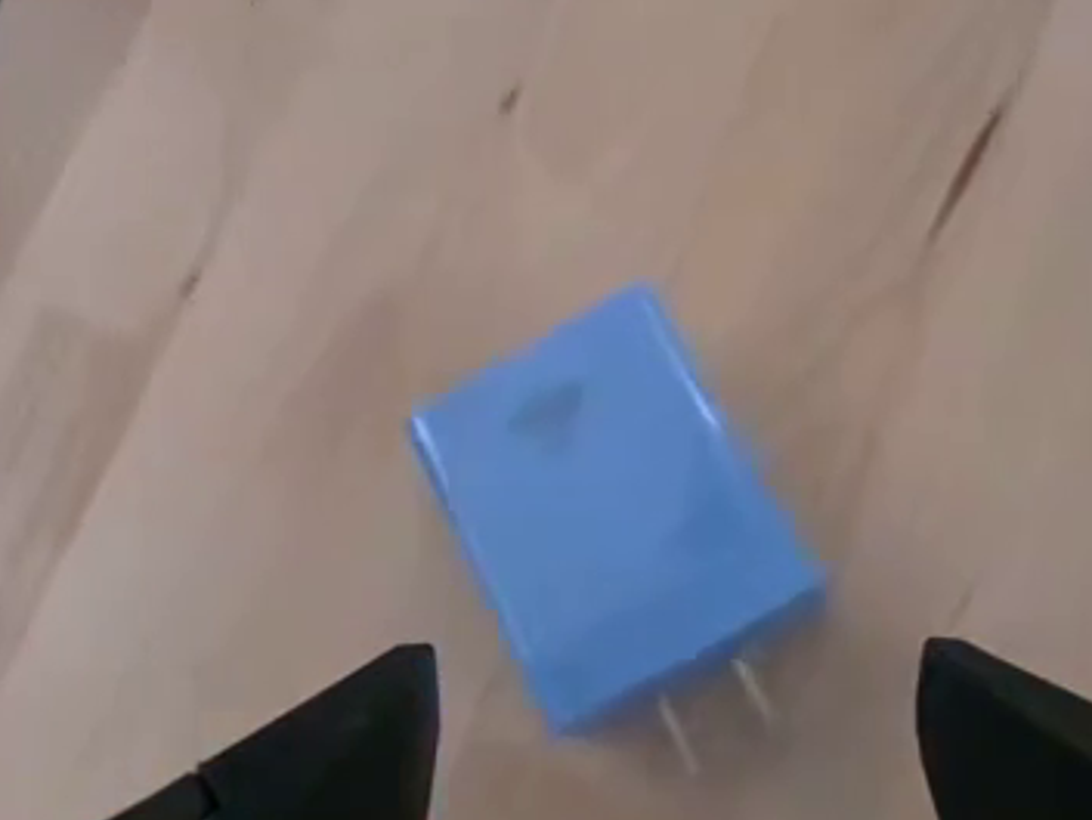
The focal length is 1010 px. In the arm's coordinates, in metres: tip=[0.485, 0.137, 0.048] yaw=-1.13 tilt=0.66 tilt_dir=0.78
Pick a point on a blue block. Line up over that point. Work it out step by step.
Blue block: at (641, 558)
Spot straight below the gripper: (744, 723)
Gap right in the picture ~ -0.011 m
Gap up in the picture ~ 0.022 m
Picture right, in the arm's axes = (cos(yaw), sin(yaw)) = (cos(-1.13), sin(-1.13)) = (0.427, -0.904)
Picture up, in the arm's axes = (-sin(yaw), cos(yaw)) = (0.904, 0.427)
Move = gap right * picture right + gap up * picture up = -0.011 * (0.427, -0.904) + 0.022 * (0.904, 0.427) = (0.015, 0.019) m
Target = tip + move = (0.485, 0.137) + (0.015, 0.019) = (0.500, 0.156) m
Length of the move = sqrt(0.015**2 + 0.019**2) = 0.024 m
Lined up before moving (within 0.02 m)? 0.024 >= 0.02, so no
